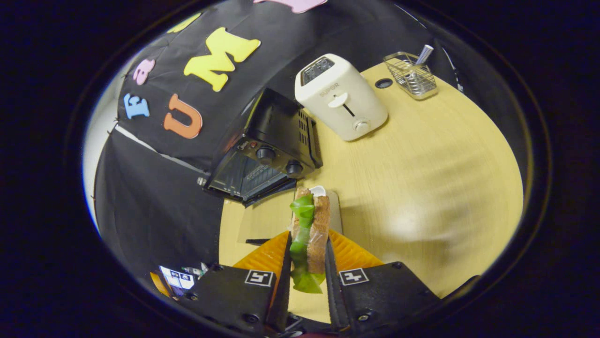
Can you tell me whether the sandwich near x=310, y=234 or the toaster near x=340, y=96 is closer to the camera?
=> the sandwich
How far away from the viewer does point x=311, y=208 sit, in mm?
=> 128 mm
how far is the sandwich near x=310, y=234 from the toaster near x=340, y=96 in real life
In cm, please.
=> 23 cm
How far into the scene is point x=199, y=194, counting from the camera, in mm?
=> 979 mm
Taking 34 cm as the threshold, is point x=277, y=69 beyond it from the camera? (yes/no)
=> yes
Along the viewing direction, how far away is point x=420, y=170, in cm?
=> 18 cm
